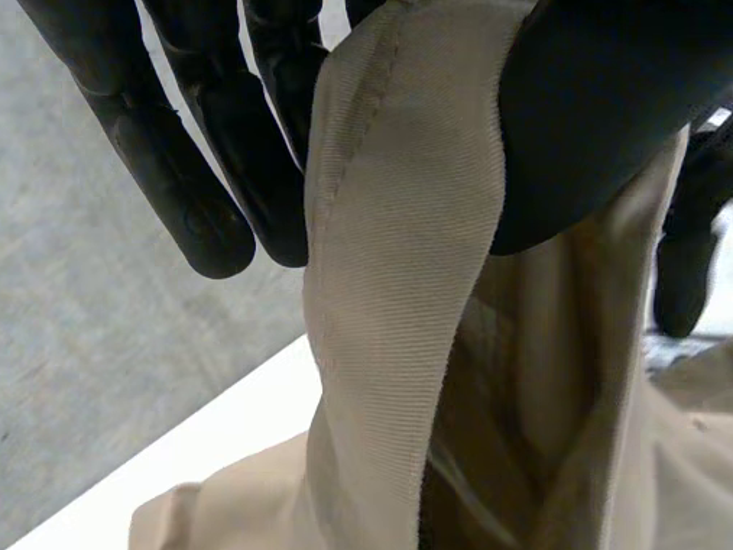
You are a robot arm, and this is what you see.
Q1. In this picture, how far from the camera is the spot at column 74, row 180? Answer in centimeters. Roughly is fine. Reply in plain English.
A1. From the viewpoint of this photo, the spot at column 74, row 180 is 59 centimeters away.

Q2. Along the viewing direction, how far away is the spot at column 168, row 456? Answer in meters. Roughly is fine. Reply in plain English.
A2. The camera is separated from the spot at column 168, row 456 by 0.61 meters.

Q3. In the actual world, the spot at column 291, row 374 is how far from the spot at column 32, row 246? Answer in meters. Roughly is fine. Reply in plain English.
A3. As the crow flies, the spot at column 291, row 374 to the spot at column 32, row 246 is 0.31 meters.

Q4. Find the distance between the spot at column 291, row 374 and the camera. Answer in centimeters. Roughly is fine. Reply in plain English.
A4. The spot at column 291, row 374 sits 67 centimeters from the camera.

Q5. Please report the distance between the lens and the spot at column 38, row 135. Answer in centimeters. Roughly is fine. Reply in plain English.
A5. The distance from the camera to the spot at column 38, row 135 is 56 centimeters.

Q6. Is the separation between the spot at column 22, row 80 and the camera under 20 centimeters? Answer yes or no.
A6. No

